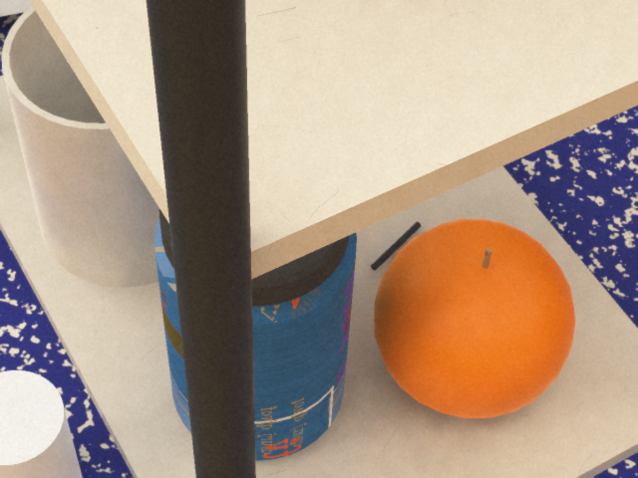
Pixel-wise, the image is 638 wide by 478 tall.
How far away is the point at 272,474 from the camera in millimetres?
545

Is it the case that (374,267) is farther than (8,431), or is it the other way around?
(374,267)

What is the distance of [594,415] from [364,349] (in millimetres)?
102

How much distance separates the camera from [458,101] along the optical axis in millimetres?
318

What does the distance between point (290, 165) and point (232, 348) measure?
44 mm

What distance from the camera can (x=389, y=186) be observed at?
0.991 ft

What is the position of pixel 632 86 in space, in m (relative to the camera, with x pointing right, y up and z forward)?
(0.077, 0.037, 0.324)

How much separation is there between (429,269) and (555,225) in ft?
0.453

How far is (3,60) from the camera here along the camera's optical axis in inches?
20.81

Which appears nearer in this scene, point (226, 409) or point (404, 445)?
point (226, 409)

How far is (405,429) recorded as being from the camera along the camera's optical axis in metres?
0.559

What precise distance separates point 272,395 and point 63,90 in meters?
0.183

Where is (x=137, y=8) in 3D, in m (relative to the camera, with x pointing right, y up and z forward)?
(-0.046, 0.058, 0.333)

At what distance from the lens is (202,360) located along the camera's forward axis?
0.304m

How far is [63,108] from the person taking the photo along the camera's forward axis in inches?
23.60

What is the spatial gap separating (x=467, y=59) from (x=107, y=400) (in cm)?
29.1

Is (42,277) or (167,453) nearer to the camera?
(167,453)

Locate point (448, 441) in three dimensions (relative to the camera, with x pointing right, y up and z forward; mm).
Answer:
(54, -85, 557)

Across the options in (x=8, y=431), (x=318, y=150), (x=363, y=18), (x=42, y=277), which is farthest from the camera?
(x=42, y=277)

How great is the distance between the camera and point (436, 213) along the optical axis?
2.056 feet

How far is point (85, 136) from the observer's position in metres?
0.513

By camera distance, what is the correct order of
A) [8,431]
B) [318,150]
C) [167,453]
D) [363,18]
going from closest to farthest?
[318,150] → [363,18] → [8,431] → [167,453]

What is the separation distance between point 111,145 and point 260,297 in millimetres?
107
